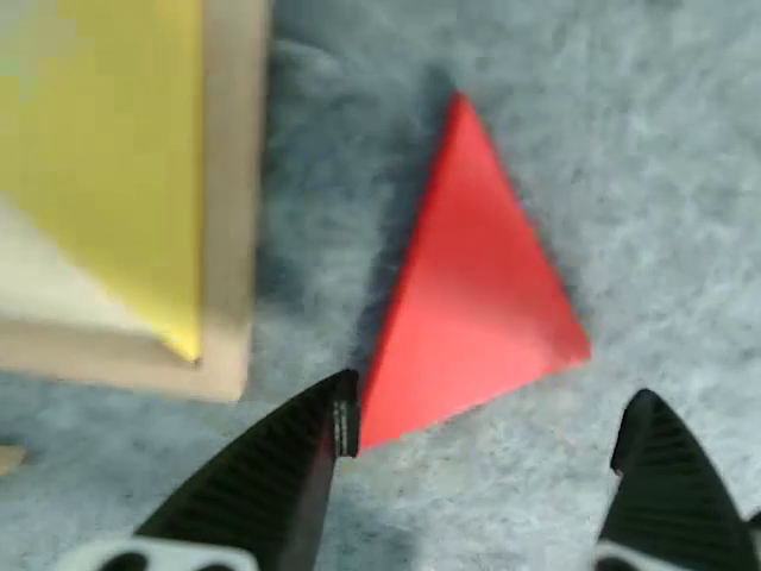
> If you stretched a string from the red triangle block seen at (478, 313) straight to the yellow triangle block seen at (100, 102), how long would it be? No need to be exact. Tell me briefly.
Approximately 9 cm.
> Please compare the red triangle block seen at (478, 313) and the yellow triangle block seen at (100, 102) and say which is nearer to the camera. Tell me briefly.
The yellow triangle block, it seems.
